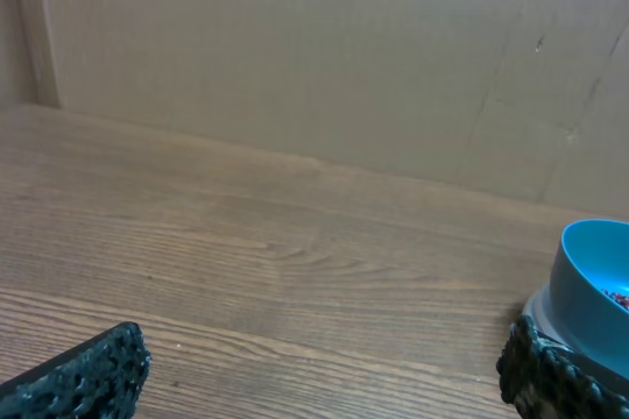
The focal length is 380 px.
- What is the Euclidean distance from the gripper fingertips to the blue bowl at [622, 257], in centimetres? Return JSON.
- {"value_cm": 37.7}
